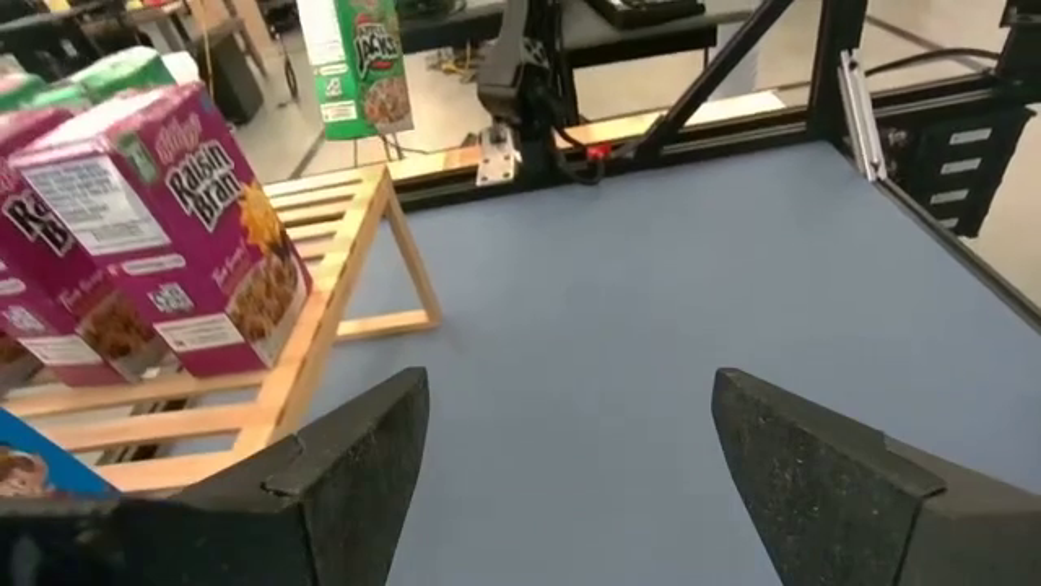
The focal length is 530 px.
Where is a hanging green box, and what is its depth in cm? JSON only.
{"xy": [355, 67], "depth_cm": 40.9}
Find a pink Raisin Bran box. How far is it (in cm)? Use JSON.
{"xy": [165, 244], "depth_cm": 21.0}
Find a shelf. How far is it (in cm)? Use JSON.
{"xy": [350, 277], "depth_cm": 33.1}
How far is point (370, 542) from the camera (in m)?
0.077
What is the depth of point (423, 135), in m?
3.056
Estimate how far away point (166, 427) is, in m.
0.241
